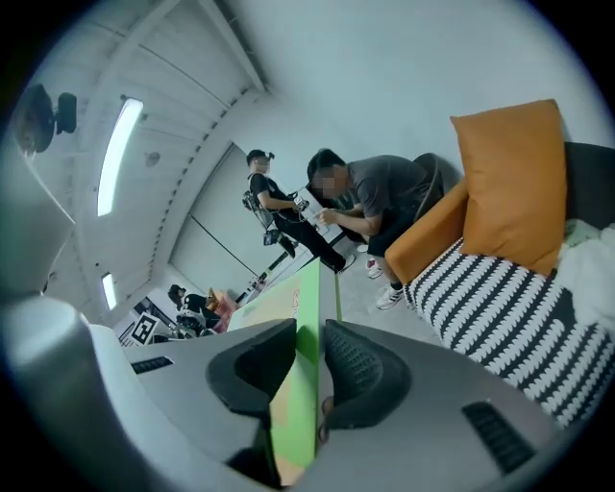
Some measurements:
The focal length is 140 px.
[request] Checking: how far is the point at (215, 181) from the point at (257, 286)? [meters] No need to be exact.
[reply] 2.34 m
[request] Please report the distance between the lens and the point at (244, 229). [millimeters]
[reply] 2911 mm
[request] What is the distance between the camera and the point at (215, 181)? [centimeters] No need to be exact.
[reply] 253 cm
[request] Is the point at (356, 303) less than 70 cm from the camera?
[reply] no
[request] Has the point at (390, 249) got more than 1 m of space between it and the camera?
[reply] no
